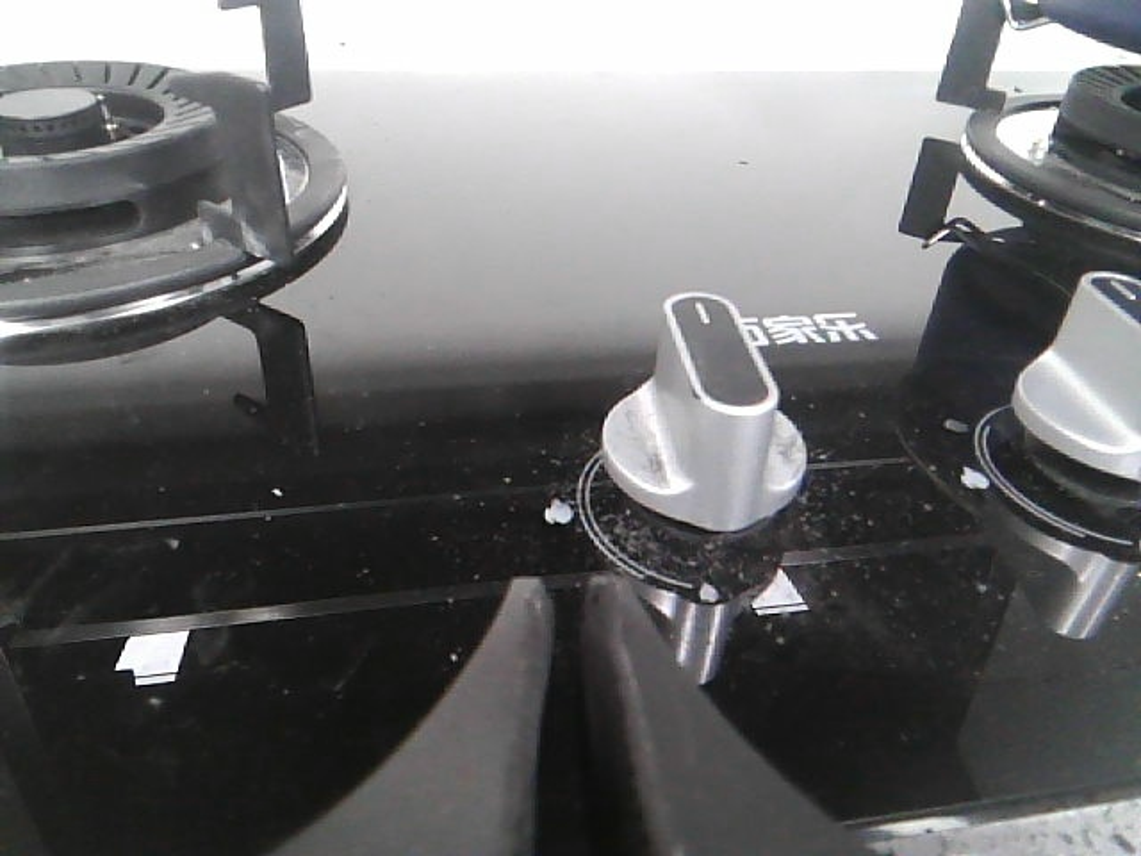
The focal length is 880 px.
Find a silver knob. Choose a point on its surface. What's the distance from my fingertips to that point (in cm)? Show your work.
Where the fingertips would meet: pixel (568, 642), depth ≈ 11.6 cm
Silver knob: pixel (705, 437), depth ≈ 16.0 cm
Ahead = object depth - fingertip depth = 16.0 - 11.6 = 4.4 cm
Right of the fingertips ≈ 2.5 cm
Down from the fingertips ≈ -2.5 cm
Straight-line distance = sqrt(ahead^2 + right^2 + down^2) = sqrt(4.4^2 + 2.5^2 + (-2.5)^2) = 5.6 cm
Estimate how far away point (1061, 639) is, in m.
0.166
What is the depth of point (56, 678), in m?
0.152
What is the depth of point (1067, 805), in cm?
13.8
